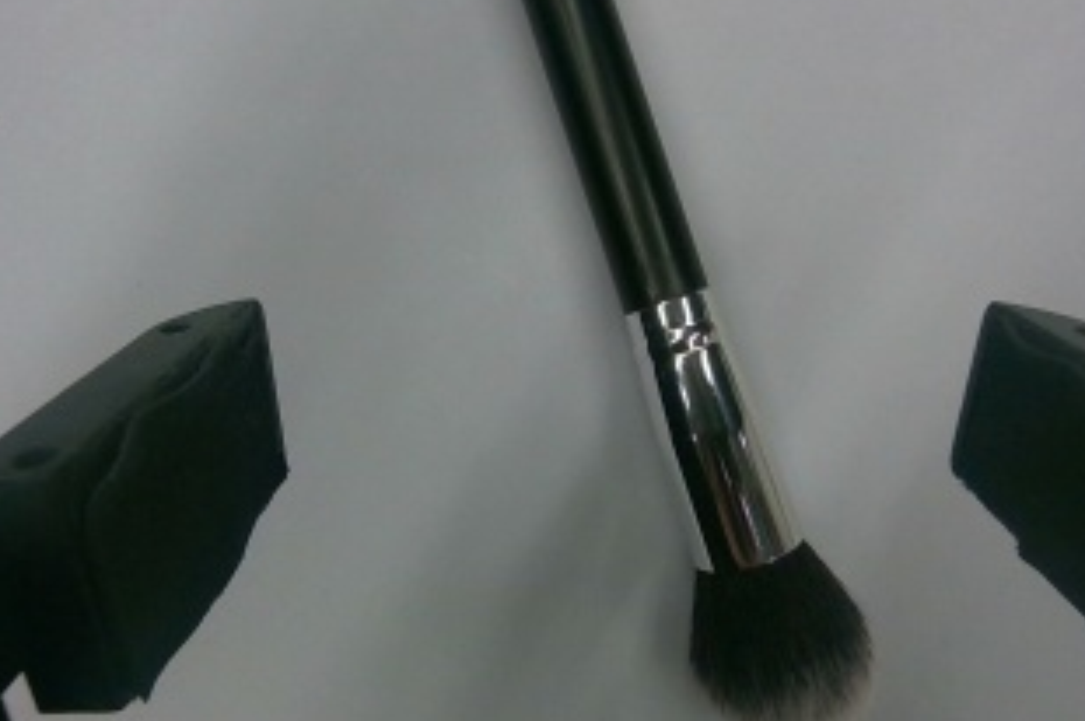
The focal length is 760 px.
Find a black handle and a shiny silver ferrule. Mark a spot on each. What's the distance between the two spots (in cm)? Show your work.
Black handle: pixel (582, 19), depth ≈ 14.0 cm
Shiny silver ferrule: pixel (740, 530), depth ≈ 14.0 cm
Gap in the image plane ≈ 9.9 cm
Depth gap = 14.0 − 14.0 = 0.0 cm
Distance = √(gap in the image plane² + depth gap²) = √(9.9² + 0.0²) = 9.9 cm
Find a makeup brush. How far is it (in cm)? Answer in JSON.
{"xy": [782, 652], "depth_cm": 13.8}
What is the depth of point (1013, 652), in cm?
15.7
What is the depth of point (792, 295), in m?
0.15
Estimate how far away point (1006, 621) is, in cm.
15.6
